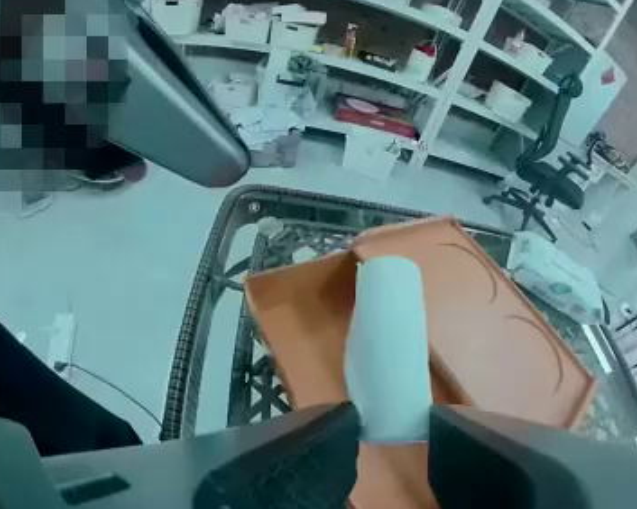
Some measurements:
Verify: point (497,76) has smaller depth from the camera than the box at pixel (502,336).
no
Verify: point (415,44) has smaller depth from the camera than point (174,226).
no
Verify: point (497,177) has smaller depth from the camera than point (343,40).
no
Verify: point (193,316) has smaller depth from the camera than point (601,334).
yes
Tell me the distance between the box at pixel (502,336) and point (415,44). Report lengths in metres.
2.50
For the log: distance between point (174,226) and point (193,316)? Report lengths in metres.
1.23
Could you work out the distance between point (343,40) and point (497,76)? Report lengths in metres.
1.41
